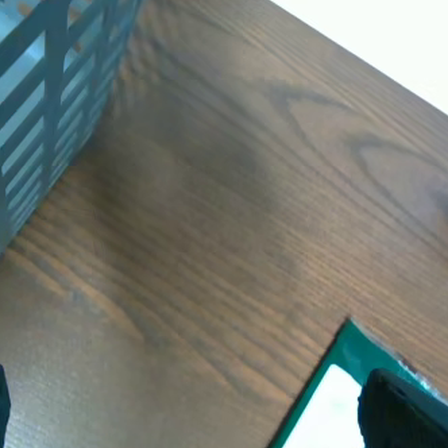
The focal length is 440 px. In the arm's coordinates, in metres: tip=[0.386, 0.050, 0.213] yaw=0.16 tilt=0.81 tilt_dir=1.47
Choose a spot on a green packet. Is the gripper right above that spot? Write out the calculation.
Green packet: pixel (317, 444)
Going straight down, the gripper lands at: (91, 382)
Gap right in the picture ~ 0.167 m
Gap up in the picture ~ -0.042 m
Picture right, in the arm's axes = (cos(yaw), sin(yaw)) = (cos(0.16), sin(0.16)) = (0.987, 0.159)
Picture up, in the arm's axes = (-sin(yaw), cos(yaw)) = (-0.159, 0.987)
Move = gap right * picture right + gap up * picture up = 0.167 * (0.987, 0.159) + (-0.042) * (-0.159, 0.987) = (0.172, -0.015) m
New position = tip + move = (0.386, 0.050) + (0.172, -0.015) = (0.558, 0.035) m
Length of the move = sqrt(0.172**2 + (-0.015)**2) = 0.173 m
Lined up (within 0.02 m)? 0.173 >= 0.02, so no
